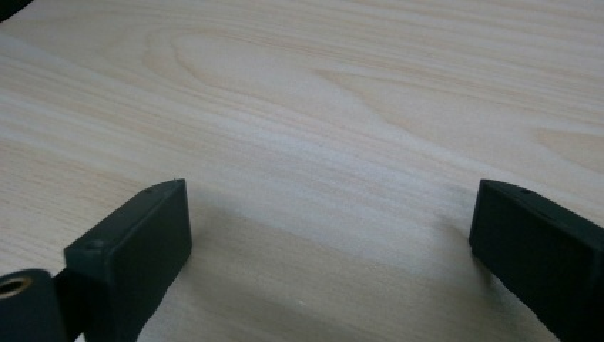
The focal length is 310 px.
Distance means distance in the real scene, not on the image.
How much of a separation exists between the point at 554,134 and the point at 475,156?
34mm

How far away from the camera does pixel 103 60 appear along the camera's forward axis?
5.45 inches

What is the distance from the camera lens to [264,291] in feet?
0.307

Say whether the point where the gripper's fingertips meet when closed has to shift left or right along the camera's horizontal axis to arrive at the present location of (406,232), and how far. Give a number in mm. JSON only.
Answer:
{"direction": "right", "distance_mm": 25}

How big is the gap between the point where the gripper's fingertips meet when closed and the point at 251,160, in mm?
29

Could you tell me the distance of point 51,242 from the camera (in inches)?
3.99

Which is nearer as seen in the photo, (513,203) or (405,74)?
(513,203)

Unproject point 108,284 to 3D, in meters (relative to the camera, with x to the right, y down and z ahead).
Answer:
(-0.034, 0.020, 0.054)

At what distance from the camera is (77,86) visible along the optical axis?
132 millimetres

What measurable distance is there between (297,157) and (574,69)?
0.409 ft

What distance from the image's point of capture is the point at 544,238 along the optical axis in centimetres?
6.4

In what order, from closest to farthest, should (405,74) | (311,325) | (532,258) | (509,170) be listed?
(532,258) < (311,325) < (509,170) < (405,74)

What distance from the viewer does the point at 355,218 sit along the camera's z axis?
0.338 ft

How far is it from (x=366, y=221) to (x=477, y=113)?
0.213 ft

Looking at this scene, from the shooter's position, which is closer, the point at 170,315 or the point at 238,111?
the point at 170,315

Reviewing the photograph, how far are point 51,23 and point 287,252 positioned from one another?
16.1cm

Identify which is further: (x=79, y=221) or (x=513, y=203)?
(x=79, y=221)

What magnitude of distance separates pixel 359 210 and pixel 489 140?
0.058m

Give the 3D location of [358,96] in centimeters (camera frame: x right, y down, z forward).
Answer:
(2.3, -3.0, 12.6)

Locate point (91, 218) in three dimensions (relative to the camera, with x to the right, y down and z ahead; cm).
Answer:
(-7.2, 1.6, 10.5)

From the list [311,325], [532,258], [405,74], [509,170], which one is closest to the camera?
[532,258]

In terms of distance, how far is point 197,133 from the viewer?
120 mm

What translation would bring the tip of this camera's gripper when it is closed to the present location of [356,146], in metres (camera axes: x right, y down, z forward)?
(0.012, -0.016, 0.003)

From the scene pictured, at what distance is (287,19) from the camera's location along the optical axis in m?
0.148

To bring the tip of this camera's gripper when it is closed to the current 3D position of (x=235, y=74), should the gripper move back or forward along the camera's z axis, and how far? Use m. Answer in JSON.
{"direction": "forward", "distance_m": 0.020}

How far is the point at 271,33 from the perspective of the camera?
0.144 m

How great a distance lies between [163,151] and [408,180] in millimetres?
91
